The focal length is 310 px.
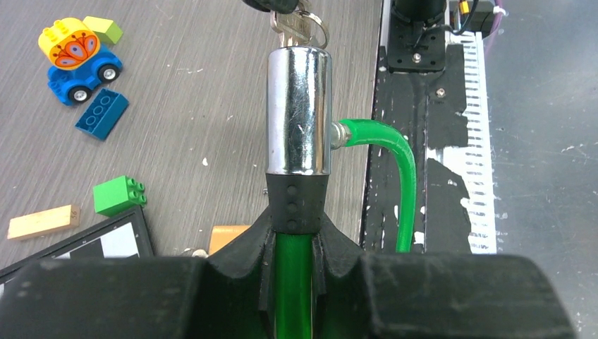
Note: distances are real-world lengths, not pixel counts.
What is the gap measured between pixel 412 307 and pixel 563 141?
0.40 m

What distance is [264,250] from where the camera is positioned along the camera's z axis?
8.8cm

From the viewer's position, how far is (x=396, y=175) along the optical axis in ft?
1.10

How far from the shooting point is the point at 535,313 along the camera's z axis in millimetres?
31

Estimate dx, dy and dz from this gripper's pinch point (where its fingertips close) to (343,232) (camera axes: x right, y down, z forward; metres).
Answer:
(0.050, 0.046, 0.170)

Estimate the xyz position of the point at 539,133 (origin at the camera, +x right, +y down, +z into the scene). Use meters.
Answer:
(0.264, -0.040, 0.331)

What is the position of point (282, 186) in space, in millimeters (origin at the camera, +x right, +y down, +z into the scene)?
(-5, 5, 95)

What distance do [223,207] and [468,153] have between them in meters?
0.28

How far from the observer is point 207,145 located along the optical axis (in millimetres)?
376

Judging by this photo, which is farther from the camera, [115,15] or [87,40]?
[115,15]

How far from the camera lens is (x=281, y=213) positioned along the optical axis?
0.316 ft

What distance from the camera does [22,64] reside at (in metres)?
0.47

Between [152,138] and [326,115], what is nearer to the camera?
[326,115]

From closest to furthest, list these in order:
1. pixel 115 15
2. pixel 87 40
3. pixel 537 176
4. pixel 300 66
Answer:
pixel 300 66
pixel 537 176
pixel 87 40
pixel 115 15

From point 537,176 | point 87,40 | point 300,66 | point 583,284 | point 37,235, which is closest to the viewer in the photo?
point 300,66

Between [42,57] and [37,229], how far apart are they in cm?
29.1

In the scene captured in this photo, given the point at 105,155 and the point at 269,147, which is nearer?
the point at 269,147

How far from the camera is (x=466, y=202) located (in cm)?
31.3

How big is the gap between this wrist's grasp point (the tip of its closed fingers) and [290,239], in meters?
0.05

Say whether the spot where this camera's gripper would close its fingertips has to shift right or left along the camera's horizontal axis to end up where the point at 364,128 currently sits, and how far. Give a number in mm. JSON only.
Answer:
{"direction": "right", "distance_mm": 31}

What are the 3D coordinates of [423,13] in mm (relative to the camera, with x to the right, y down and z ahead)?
(156, -196, 378)

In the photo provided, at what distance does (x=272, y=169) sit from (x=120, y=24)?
1.719ft

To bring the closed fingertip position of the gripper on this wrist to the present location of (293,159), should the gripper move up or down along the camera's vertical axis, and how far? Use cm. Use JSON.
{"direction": "up", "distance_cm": 2.2}

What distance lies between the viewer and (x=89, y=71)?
1.356ft

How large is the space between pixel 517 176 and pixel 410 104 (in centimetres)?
13.7

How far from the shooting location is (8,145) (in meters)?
0.41

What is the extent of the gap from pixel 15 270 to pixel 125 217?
0.13 meters
